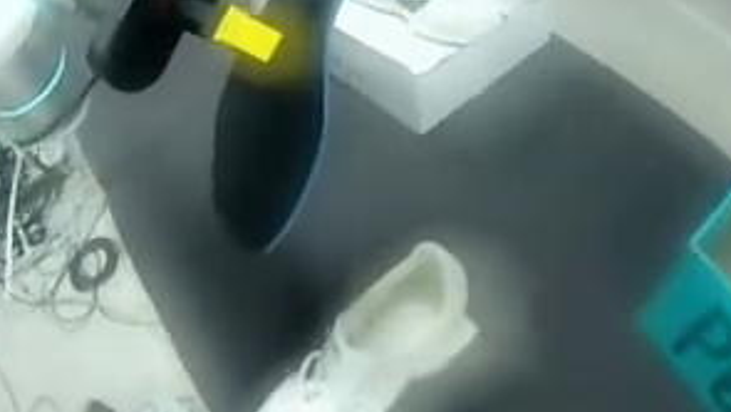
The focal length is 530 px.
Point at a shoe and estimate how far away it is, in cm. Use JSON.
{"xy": [355, 378], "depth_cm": 40.7}
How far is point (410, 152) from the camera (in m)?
0.639
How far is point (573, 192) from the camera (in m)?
0.561
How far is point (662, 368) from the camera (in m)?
0.440
